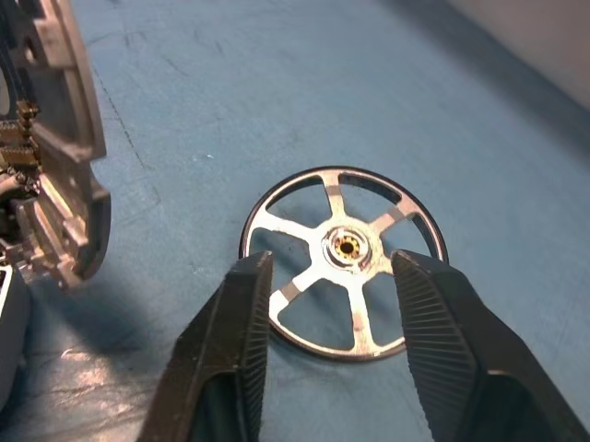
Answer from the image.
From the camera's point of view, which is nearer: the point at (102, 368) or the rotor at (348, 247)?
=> the point at (102, 368)
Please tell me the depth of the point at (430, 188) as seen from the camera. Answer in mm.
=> 236 mm
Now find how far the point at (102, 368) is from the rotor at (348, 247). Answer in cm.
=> 10.3 cm
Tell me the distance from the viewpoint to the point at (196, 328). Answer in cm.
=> 6.7 cm
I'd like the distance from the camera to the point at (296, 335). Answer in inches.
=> 5.7 in
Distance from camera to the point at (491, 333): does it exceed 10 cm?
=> no
